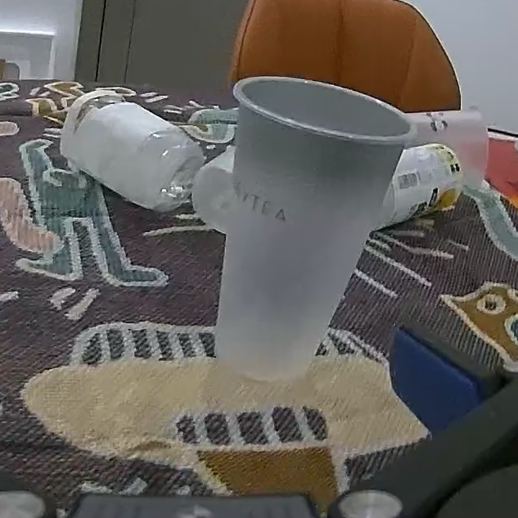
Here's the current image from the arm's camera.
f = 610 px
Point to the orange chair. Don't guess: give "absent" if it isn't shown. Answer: column 344, row 40
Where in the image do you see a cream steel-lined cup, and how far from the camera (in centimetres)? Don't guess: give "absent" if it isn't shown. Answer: absent
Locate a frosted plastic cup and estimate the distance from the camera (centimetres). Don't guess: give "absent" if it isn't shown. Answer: column 303, row 228, 26 cm
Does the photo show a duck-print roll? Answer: No.
